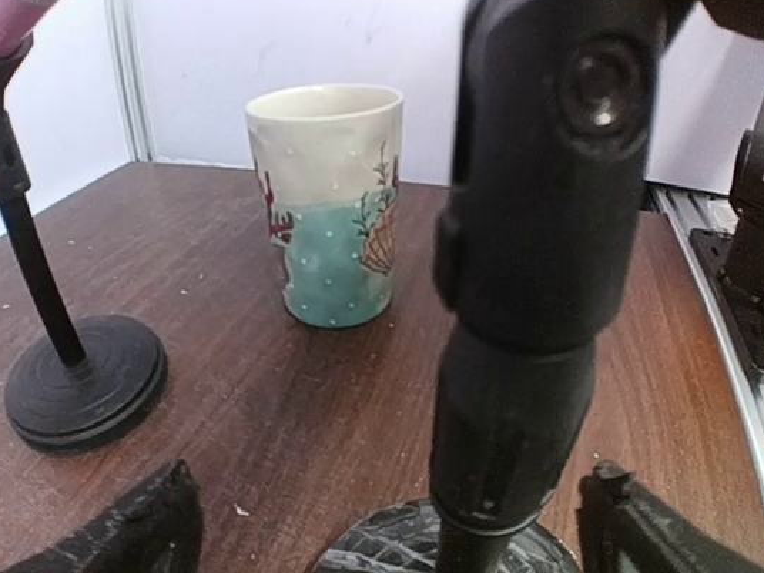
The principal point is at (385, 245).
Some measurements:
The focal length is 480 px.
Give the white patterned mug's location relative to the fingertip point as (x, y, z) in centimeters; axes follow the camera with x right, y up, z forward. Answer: -3.2, 10.4, 14.0
